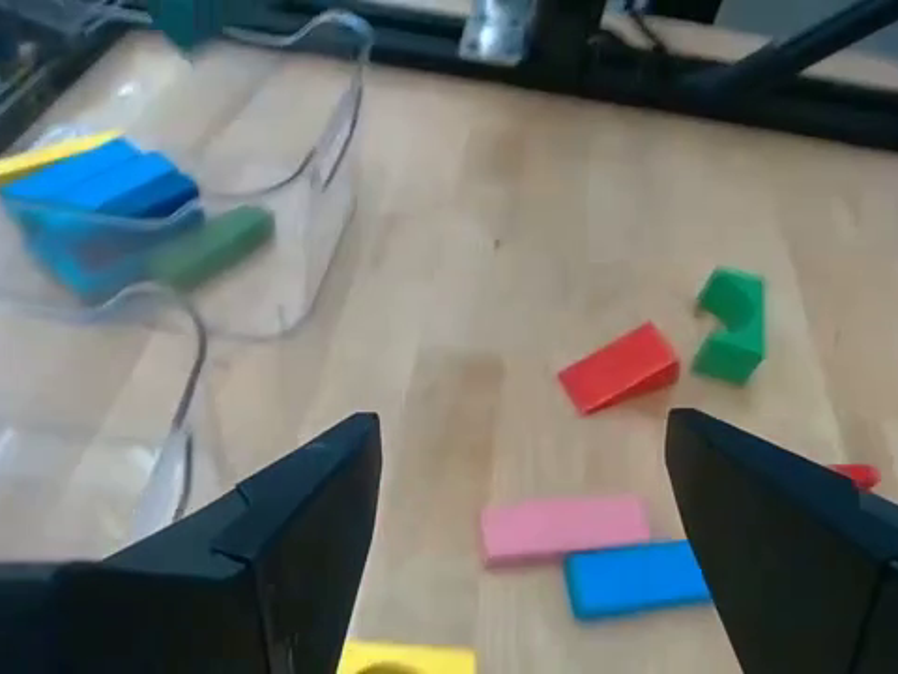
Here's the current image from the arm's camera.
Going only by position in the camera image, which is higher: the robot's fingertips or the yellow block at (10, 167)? the yellow block at (10, 167)
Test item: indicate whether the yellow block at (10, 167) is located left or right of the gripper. left
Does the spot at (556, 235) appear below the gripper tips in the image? no
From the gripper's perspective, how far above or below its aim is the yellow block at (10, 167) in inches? up 1.3
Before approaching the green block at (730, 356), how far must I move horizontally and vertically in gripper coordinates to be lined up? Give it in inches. right 5.2 and down 2.5
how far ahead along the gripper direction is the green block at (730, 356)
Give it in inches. 8.4
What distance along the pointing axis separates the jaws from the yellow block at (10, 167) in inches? 10.5
